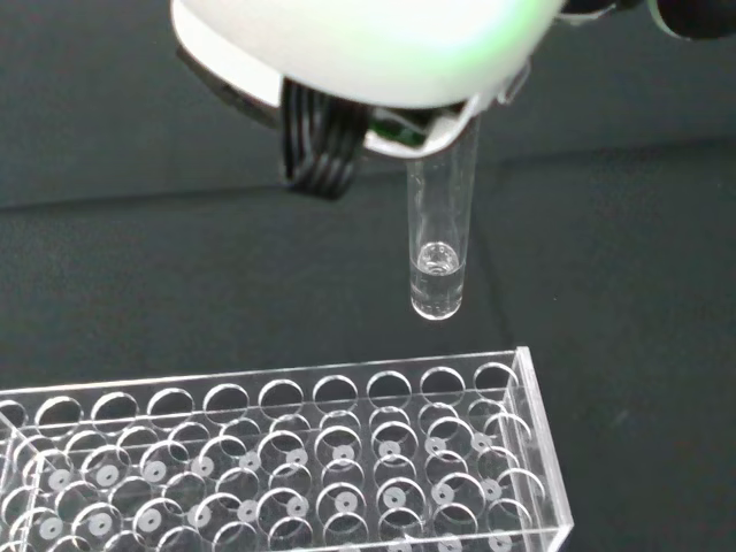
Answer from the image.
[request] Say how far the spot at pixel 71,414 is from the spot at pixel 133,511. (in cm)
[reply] Around 6.8 cm.
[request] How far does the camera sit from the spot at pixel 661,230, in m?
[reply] The camera is 0.455 m from the spot at pixel 661,230.
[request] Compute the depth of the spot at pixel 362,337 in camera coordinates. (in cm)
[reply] 40.7 cm.
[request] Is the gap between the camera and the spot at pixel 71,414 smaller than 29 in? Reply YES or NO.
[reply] YES
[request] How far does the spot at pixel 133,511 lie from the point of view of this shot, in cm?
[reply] That's 34.5 cm.
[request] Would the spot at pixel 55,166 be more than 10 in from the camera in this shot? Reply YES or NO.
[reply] YES
